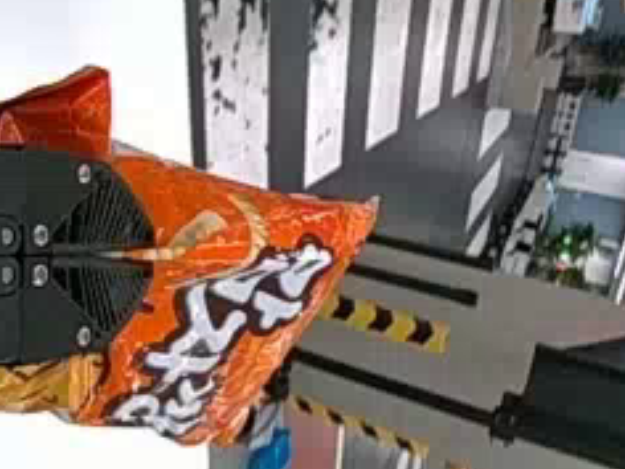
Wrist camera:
**Question:** Need depth of point (578, 266) from the camera. Reply in plain English.
**Answer:** Seen from the camera, point (578, 266) lies at a depth of 35.1 feet.

**Question:** depth of point (335, 141)
Reply in plain English.
**Answer:** From the viewpoint of this photo, point (335, 141) is 9.6 feet away.

**Question:** Estimate depth: point (557, 120). Reply in plain English.
**Answer:** From the lens, point (557, 120) is about 47.5 feet away.

**Question:** Tell me which of point (120, 136) and point (289, 425) sits nearer to the lens. Reply in plain English.
**Answer:** In the depth comparison of point (120, 136) and point (289, 425), the closer one is point (120, 136).

**Question:** Distance from point (578, 266) to point (289, 425)? Reply in plain English.
**Answer:** Point (578, 266) lies at a distance from point (289, 425) of about 29.7 feet.

**Question:** From the camera, how far is point (369, 295)? Reply in plain English.
**Answer:** Point (369, 295) is at a depth of 9.3 feet.

**Question:** From this vantage point, how far off is point (247, 46)? Reply in plain English.
**Answer:** Point (247, 46) is at a depth of 6.8 feet.

